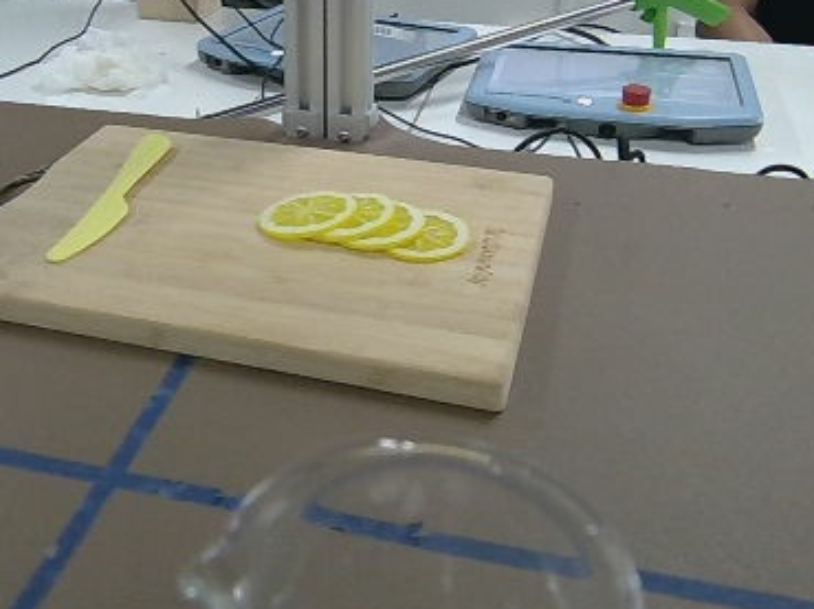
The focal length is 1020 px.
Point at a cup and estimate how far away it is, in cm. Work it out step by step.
Position in the image: (388, 563)
Edges: (192, 565), (632, 565)
Size in the image = 632 - 192 = 440 px
Real size ≈ 16.7 cm
Distance = focal length * real size / size in the image = 1020 * 16.7 / 440 = 38.7 cm
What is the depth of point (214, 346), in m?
0.507
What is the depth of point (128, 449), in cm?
45.1
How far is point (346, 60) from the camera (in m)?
0.727
